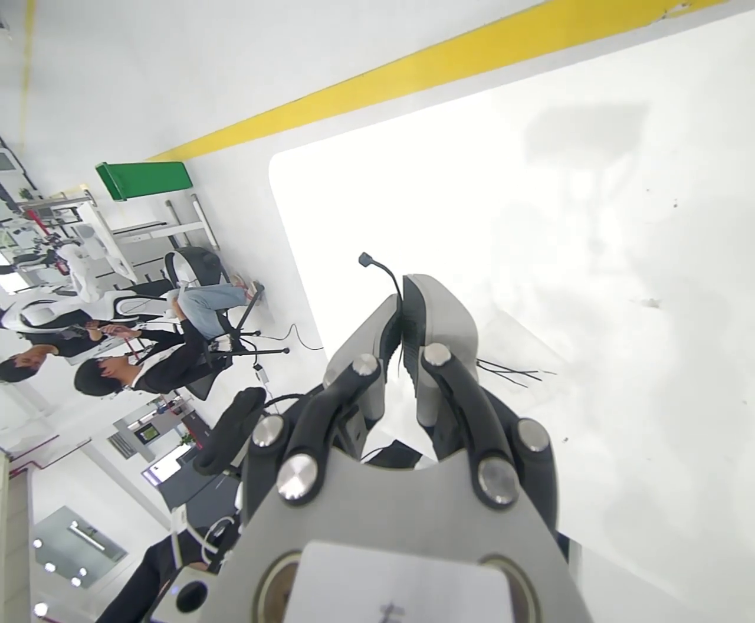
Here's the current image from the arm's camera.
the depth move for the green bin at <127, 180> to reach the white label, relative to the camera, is closer
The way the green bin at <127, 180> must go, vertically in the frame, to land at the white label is down.
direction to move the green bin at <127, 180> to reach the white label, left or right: right
